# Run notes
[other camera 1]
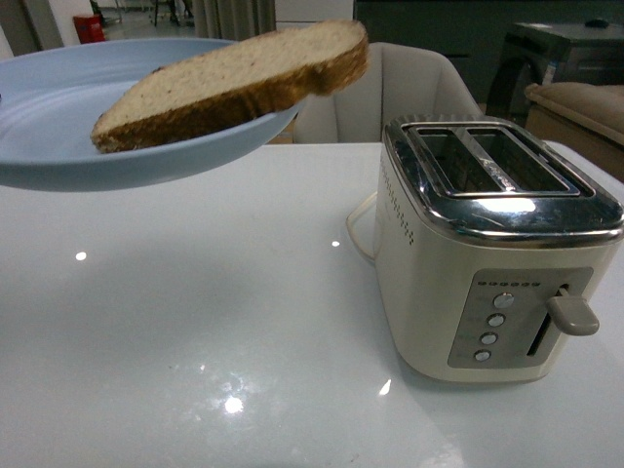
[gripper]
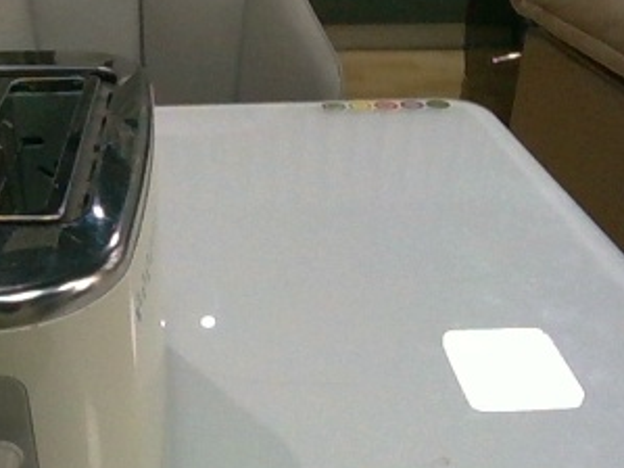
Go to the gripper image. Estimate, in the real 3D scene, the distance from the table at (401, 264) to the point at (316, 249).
6.5 centimeters or so.
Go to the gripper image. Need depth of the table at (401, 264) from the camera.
Estimated at 63.6 centimeters.
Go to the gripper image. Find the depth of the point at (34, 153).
About 41.9 centimeters from the camera.
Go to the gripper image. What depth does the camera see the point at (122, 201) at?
About 29.8 centimeters from the camera.
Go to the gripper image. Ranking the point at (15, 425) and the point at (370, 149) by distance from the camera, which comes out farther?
The point at (370, 149) is further.
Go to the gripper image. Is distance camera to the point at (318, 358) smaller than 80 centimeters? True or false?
True
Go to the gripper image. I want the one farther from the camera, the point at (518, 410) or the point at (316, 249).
The point at (316, 249) is more distant.
